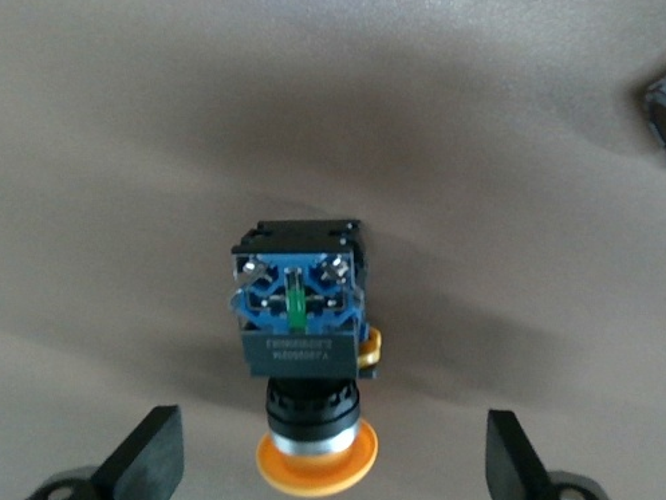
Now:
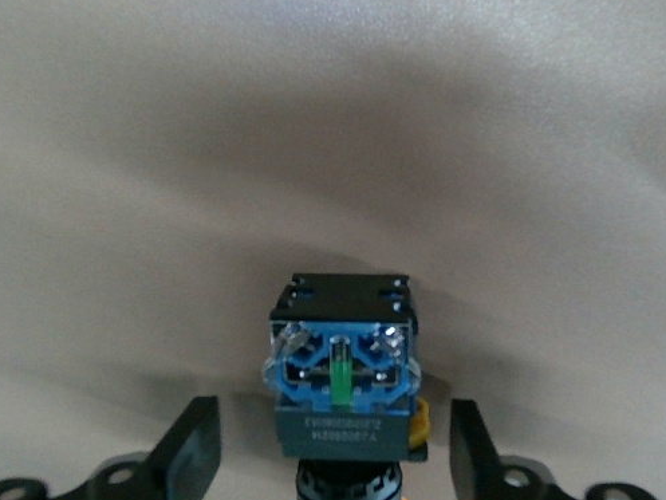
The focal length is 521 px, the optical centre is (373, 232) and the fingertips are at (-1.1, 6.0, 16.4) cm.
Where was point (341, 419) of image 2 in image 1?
[297, 340]
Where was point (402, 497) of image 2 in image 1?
[360, 417]
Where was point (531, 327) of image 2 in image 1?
[482, 272]
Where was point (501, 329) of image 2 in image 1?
[464, 279]
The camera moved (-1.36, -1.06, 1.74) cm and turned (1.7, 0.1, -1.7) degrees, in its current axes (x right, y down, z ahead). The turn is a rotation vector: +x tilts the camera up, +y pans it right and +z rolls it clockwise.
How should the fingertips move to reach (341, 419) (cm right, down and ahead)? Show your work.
In image 1: (297, 340)
Lens distortion: small
Corrected for the turn = (297, 340) rotated by (-1.7, -0.1, 1.7) degrees = (292, 354)
Disparity in y = 354 - 419 = -65 px
Pixels from centre = 354 - 232 = 122 px
Depth = (focal length · move down - pixels from centre · move ahead) / disparity = (521 · (-1.06) - 122 · 1.74) / (-65) = (-552.26 - 212.28) / (-65) = -764.54 / (-65) = 11.8 cm
Right of the camera = (x - centre x) · depth / focal length = (341 - 373) · 11.8 / 521 = -0.7 cm
Down from the camera = (y - centre y) · depth / focal length = (419 - 232) · 11.8 / 521 = 4.2 cm
Offset = (right, down, depth) - fingertips = (-0.7, 4.2, 11.8) - (-1.1, 6.0, 16.4) = (0.4, -1.8, -4.6) cm
Between the fingers? no
